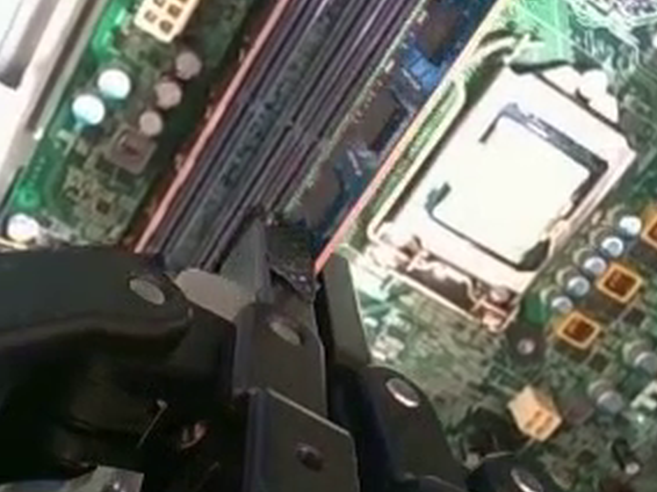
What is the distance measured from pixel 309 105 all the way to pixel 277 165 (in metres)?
0.018

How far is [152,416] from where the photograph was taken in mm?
108

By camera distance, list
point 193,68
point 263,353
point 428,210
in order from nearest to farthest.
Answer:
1. point 263,353
2. point 193,68
3. point 428,210

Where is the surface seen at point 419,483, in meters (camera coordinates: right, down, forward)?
(0.010, 0.027, 0.102)

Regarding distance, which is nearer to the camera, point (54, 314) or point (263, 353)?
point (54, 314)

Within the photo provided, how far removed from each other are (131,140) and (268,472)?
17.2 cm

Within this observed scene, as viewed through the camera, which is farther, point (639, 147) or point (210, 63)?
point (639, 147)

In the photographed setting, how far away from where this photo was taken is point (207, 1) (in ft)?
0.759

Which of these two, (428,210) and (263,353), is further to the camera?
(428,210)

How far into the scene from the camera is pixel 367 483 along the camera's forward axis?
10.9 cm

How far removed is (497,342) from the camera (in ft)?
0.934

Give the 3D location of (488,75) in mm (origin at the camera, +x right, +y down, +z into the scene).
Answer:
(41, -44, 249)

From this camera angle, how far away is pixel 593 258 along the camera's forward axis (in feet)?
0.881

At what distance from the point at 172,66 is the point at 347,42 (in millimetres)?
45

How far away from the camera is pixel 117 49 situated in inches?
9.45

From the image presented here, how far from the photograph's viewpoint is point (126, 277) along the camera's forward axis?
114mm

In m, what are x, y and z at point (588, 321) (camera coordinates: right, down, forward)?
(0.076, 0.023, 0.277)

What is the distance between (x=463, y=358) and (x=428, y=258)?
1.50 inches

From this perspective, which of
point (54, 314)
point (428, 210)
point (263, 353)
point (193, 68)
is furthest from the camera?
point (428, 210)

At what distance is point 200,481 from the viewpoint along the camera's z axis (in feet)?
0.327

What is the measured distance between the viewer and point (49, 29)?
24.9 cm

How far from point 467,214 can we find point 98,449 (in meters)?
0.173

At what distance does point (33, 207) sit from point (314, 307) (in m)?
0.138
